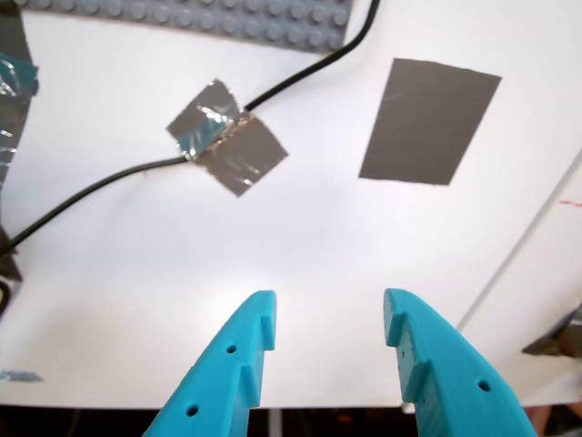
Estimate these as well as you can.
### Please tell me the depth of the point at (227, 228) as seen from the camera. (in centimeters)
approximately 17.5cm

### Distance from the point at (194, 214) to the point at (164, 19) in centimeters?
approximately 8.1cm

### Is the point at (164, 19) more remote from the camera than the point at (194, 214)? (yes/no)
no

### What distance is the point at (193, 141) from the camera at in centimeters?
approximately 14.3cm

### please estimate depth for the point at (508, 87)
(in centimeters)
approximately 14.0cm

